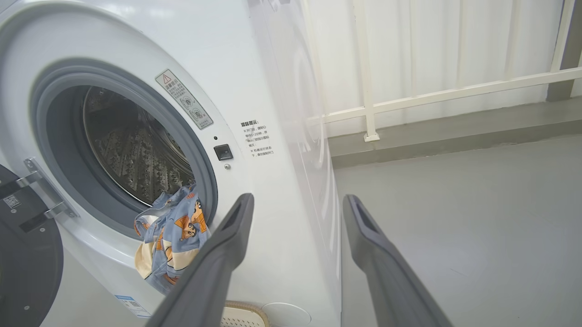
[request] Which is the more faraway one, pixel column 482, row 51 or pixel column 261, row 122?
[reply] Pixel column 482, row 51.
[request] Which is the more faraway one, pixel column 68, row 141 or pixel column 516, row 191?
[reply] Pixel column 516, row 191.
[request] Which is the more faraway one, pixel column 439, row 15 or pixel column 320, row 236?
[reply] Pixel column 439, row 15.
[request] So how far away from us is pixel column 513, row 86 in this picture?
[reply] 96.8 cm.
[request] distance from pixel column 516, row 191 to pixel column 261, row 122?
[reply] 88.6 cm.
